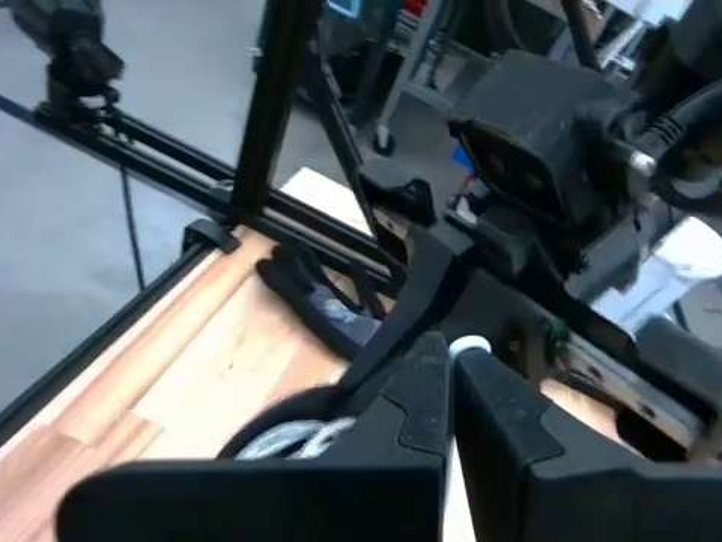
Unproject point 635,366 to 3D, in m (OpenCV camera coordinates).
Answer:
(0.089, 0.031, 0.150)

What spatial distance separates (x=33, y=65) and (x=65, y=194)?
845 millimetres

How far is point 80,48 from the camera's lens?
0.556 meters

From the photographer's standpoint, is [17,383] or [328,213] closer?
[328,213]

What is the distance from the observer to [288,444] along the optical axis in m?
0.157

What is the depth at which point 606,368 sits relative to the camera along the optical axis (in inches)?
6.13

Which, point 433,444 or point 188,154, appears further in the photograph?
point 188,154

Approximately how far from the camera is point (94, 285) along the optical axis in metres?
1.400

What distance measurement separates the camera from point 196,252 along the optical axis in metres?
0.559

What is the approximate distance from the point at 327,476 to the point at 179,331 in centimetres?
47.5

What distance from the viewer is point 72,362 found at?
424mm

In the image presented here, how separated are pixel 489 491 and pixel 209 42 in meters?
3.128

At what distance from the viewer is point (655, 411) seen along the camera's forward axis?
14.4cm

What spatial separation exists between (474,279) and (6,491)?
1.167 feet

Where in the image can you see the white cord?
(470, 344)

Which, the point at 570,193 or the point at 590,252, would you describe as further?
the point at 590,252

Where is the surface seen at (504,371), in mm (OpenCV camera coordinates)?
(26, 18, 84)

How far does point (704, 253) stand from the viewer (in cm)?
148.9
